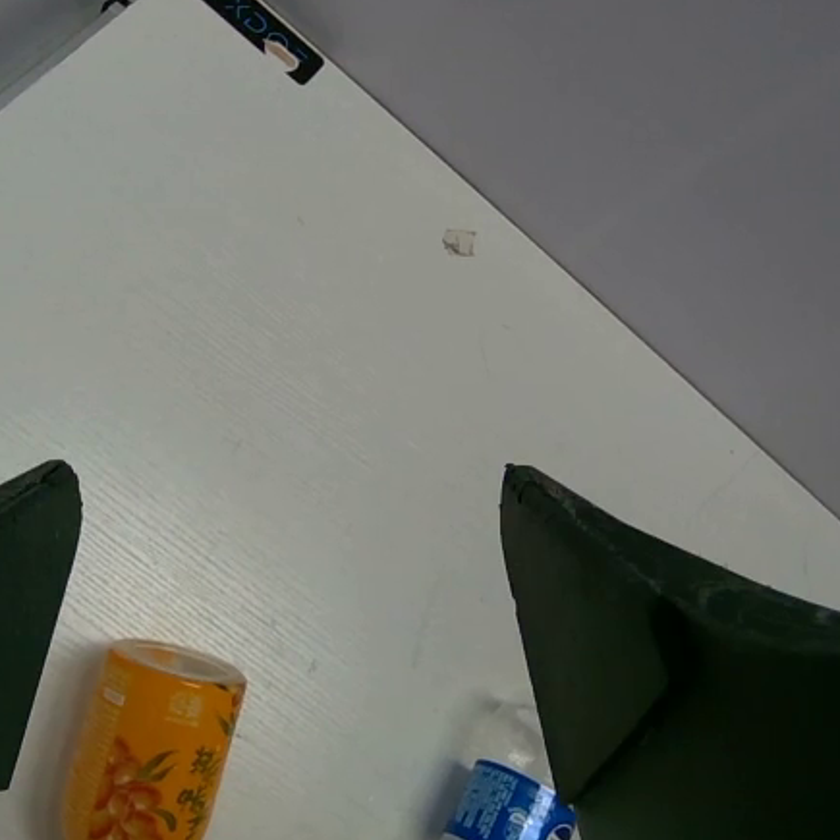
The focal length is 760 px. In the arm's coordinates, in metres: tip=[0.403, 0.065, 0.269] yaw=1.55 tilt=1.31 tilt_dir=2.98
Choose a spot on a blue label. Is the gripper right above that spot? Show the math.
Blue label: at (506, 812)
Where the gripper would land: (64, 611)
Offset right in the picture ≈ 0.212 m
Offset up in the picture ≈ -0.090 m
Picture right, in the arm's axes = (cos(yaw), sin(yaw)) = (cos(1.55), sin(1.55)) = (0.021, 1.000)
Picture up, in the arm's axes = (-sin(yaw), cos(yaw)) = (-1.000, 0.021)
Move = offset right × picture right + offset up × picture up = 0.212 × (0.021, 1.000) + (-0.090) × (-1.000, 0.021) = (0.094, 0.210) m
Goal = tip + move = (0.403, 0.065) + (0.094, 0.210) = (0.497, 0.275) m
Distance to move = √(0.094² + 0.210²) = 0.230 m
Lined up (within 0.02 m)? 0.230 ≥ 0.02, so no
